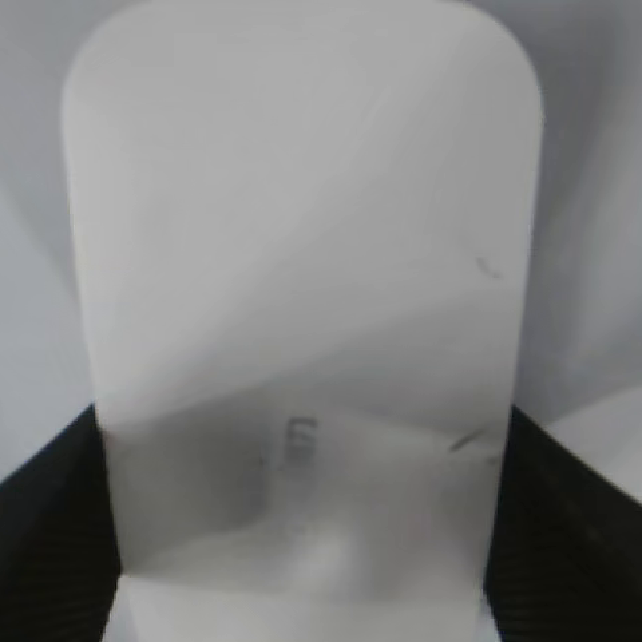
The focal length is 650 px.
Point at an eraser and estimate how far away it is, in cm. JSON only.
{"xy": [304, 266], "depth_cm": 8.7}
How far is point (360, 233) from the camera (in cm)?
8.5
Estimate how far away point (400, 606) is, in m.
0.11
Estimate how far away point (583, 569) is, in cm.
7.7
